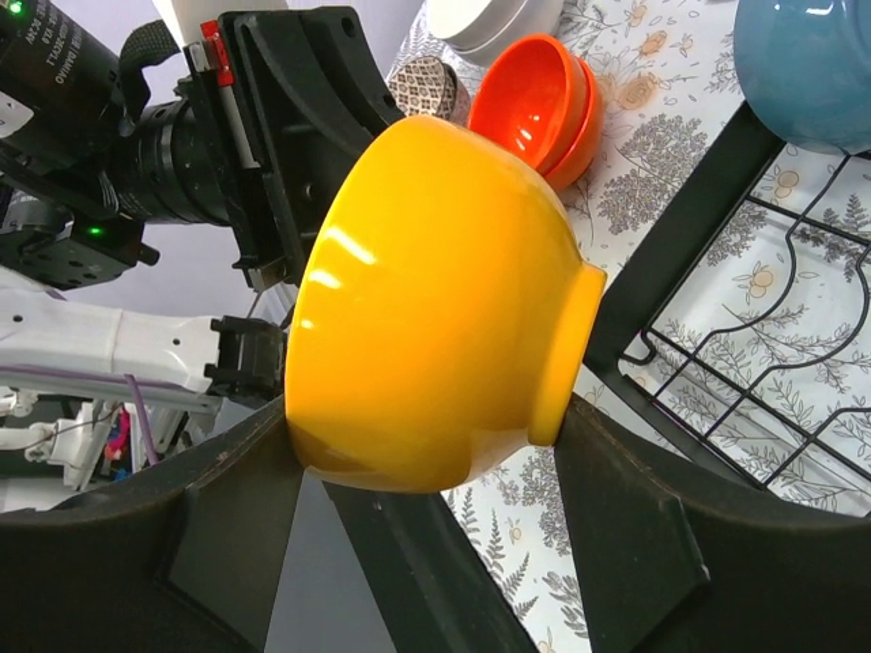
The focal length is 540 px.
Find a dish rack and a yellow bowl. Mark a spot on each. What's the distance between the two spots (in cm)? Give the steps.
Dish rack: pixel (681, 230), depth: about 28.6 cm
Yellow bowl: pixel (429, 312), depth: about 11.2 cm
Offset in the image plane: about 14.2 cm
Depth offset = 28.6 - 11.2 = 17.4 cm
Straight-line distance = sqrt(offset in the image plane^2 + depth offset^2) = sqrt(14.2^2 + 17.4^2) = 22.5 cm
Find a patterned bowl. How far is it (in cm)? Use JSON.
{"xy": [429, 89], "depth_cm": 49.7}
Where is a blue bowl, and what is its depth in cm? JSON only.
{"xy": [809, 68], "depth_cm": 22.0}
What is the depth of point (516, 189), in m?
0.124
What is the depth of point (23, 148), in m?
0.215
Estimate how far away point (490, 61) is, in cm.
46.6
